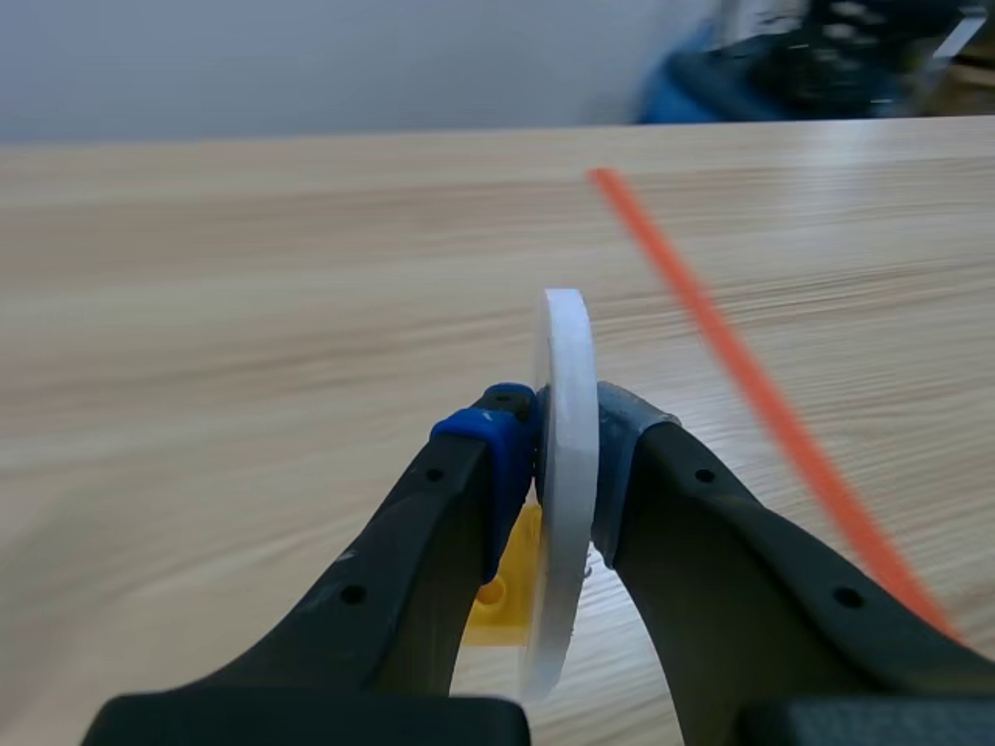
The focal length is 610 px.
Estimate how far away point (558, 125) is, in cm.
138.1
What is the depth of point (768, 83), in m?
1.367
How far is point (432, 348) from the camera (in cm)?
30.1
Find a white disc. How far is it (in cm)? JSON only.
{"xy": [565, 358], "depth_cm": 13.0}
